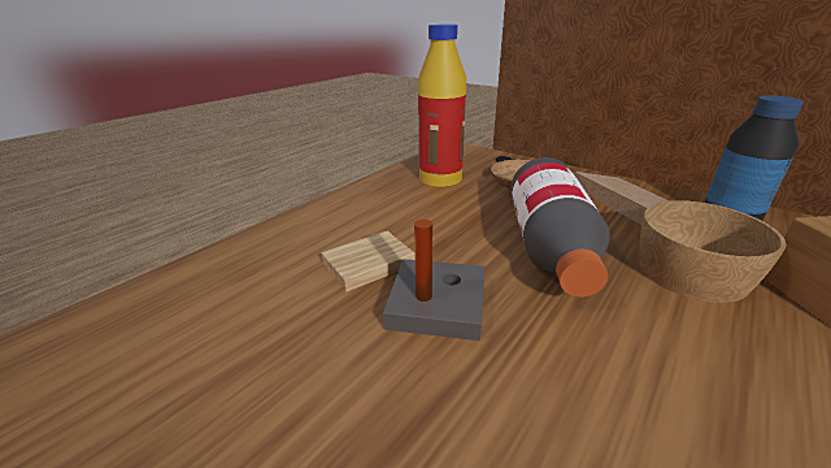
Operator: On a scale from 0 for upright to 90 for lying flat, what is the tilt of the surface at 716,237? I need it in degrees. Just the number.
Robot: 10
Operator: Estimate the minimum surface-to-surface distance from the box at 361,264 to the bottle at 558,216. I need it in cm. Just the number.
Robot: 9
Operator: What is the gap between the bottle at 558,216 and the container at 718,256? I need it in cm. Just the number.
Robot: 3
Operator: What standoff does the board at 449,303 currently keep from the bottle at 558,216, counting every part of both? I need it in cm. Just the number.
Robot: 4
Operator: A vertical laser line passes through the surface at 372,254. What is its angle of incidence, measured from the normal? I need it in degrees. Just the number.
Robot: 0
